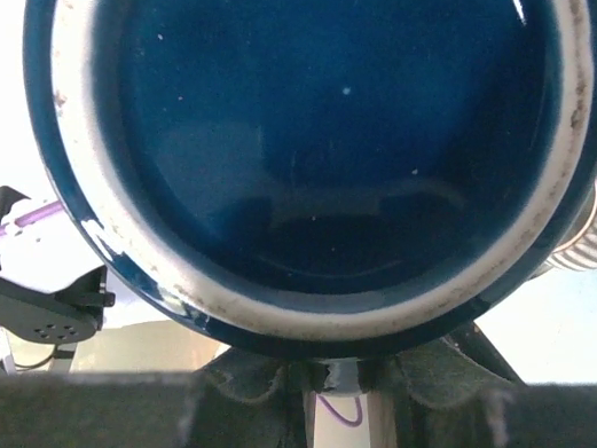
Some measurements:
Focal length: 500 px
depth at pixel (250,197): 9.0cm.
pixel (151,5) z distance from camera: 8.1cm.
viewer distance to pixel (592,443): 3.0cm.
